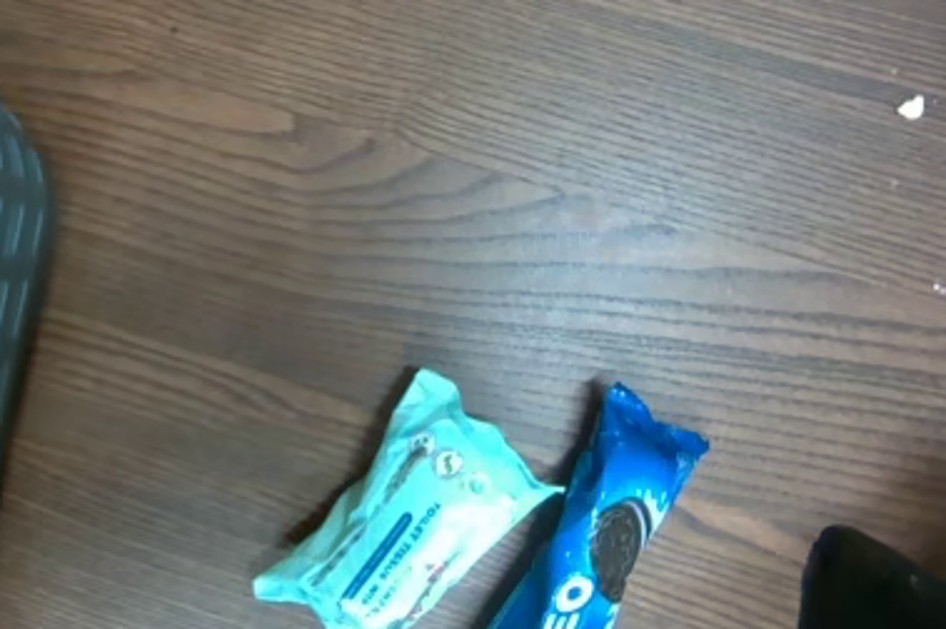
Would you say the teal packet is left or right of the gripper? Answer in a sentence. In the photo, the teal packet is found to the right of the gripper.
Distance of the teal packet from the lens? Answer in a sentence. From the lens, the teal packet is about 35.7cm away.
